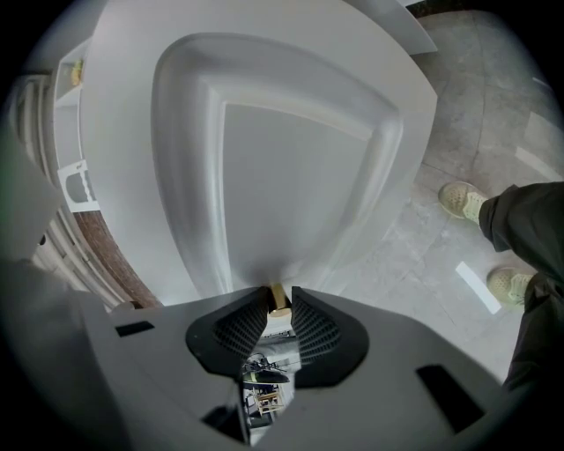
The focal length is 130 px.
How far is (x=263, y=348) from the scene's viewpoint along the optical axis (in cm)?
97.9

